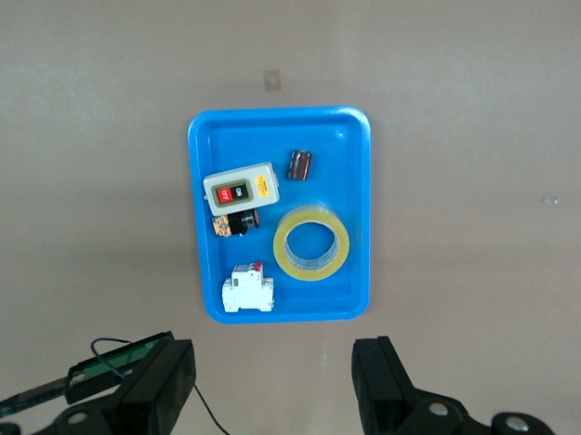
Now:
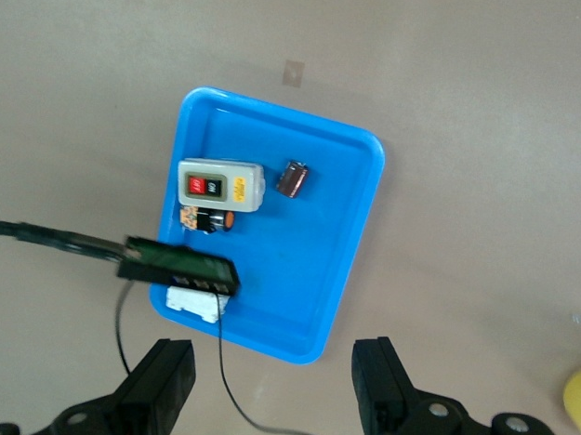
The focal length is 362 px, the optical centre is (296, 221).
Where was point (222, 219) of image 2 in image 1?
[252, 218]
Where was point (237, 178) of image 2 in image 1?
[257, 177]
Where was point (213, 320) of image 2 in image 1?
[270, 308]
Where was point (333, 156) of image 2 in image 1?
[325, 136]
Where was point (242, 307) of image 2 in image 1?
[288, 290]
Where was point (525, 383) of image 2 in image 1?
[529, 265]
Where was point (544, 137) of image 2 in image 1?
[479, 70]
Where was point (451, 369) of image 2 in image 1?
[471, 276]
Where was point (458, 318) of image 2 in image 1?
[463, 232]
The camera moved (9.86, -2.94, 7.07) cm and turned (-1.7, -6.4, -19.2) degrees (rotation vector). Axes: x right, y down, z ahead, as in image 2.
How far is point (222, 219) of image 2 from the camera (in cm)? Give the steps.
Match in image 1: (252, 218)
Lens distortion: small
Corrected for the turn = (252, 218) rotated by (1.7, 6.4, 19.2) degrees = (297, 200)
Parallax in x = 297 - 222 = 75 px
Pixels from centre = 297 - 296 = 1 px
Depth = (focal length * move right - pixels from centre * move ahead) / parallax = (362 * 9.86 - 1 * 7.07) / 75 = (3569.32 - 7.07) / 75 = 3562.25 / 75 = 47.5 cm
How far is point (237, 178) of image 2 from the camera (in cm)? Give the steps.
Match in image 1: (257, 177)
Lens distortion: small
Corrected for the turn = (257, 177) rotated by (1.7, 6.4, 19.2) degrees = (315, 163)
Parallax in x = 315 - 237 = 78 px
Pixels from centre = 315 - 296 = 19 px
Depth = (focal length * move right - pixels from centre * move ahead) / parallax = (362 * 9.86 - 19 * 7.07) / 78 = (3569.32 - 134.33) / 78 = 3434.99 / 78 = 44.0 cm
